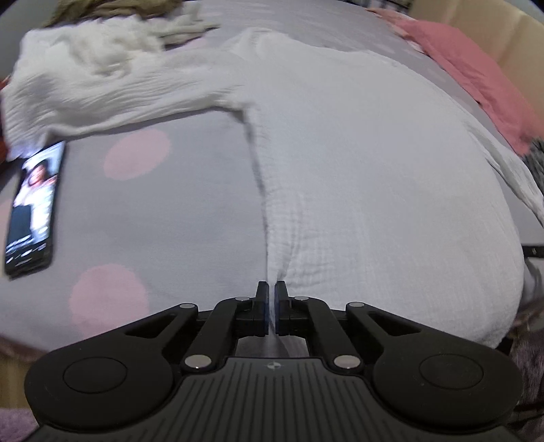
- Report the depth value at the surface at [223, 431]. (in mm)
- about 37 millimetres
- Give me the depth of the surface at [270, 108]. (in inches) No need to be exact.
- about 10 inches
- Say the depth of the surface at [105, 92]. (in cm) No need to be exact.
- about 20 centimetres
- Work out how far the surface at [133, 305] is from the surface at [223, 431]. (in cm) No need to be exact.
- about 14 centimetres
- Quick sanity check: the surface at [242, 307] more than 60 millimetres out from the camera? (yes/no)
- yes
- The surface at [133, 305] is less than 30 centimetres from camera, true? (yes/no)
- yes
